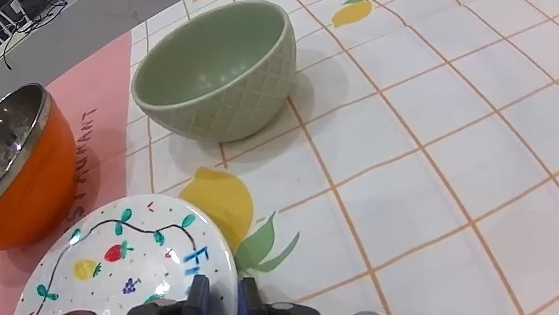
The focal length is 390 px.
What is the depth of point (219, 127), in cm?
18.9
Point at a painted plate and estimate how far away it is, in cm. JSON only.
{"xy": [142, 248], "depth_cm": 18.3}
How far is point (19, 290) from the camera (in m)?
0.230
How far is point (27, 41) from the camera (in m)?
1.185
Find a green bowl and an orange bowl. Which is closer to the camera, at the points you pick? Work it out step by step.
Green bowl: pixel (211, 95), depth ≈ 16.6 cm
Orange bowl: pixel (6, 192), depth ≈ 18.9 cm
Comparison: 16.6 < 18.9
Closer: green bowl
